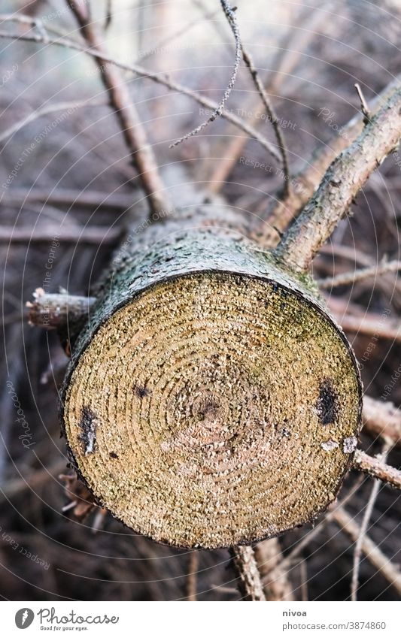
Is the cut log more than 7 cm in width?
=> yep
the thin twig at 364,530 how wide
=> 0.5 cm
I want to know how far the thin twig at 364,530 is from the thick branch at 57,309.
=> 28.8 cm
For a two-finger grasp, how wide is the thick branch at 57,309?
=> 2.4 cm
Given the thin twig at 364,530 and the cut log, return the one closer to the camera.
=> the cut log
